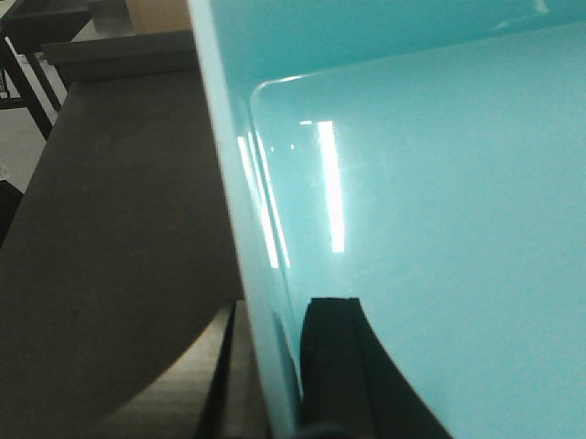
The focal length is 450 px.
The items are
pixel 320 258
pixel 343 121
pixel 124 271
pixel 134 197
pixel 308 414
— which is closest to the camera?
pixel 308 414

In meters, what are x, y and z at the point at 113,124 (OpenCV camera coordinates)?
(-0.294, -0.132, 0.794)

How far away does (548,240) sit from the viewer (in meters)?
0.19

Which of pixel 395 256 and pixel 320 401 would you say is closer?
pixel 320 401

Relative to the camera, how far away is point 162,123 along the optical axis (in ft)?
2.59

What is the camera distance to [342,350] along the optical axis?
0.09 meters

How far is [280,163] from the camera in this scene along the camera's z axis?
0.20 meters

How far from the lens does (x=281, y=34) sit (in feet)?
0.66

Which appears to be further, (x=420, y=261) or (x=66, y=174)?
(x=66, y=174)

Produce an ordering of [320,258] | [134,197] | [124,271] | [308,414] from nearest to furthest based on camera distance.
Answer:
[308,414] → [320,258] → [124,271] → [134,197]

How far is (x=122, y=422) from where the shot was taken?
67 mm

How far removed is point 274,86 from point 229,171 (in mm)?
124

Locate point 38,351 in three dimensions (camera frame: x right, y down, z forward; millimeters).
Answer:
(-261, 162, 490)

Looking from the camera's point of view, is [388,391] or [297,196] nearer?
[388,391]

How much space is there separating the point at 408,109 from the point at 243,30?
0.08 meters

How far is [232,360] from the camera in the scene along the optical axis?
8.9 cm

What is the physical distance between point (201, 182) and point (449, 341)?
54.9 cm

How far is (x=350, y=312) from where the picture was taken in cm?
10.0

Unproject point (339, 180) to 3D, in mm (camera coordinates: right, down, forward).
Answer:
(25, -9, 201)

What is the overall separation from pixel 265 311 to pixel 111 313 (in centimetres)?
47.6

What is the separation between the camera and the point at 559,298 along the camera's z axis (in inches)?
7.01

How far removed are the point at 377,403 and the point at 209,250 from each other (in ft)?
1.72

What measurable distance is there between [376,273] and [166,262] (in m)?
0.43
